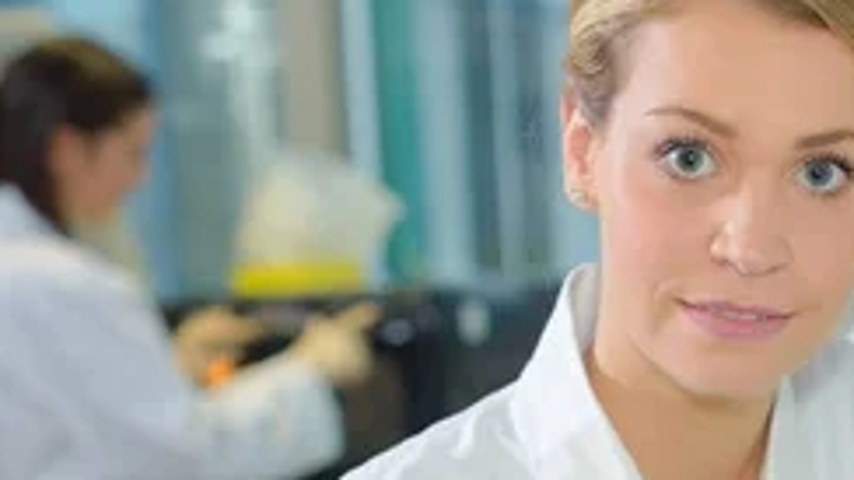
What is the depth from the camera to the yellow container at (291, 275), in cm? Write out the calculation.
Edge pixels: (229, 282), (365, 274)
Physical size across the view ≈ 17.4 cm
Size in the image = sqrt((365 - 229)^2 + (282 - 274)^2) = 136 px
Focal length ≈ 2500 px
Depth = focal length * physical size / size in the image = 2500 * 17.4 / 136 = 319.9 cm
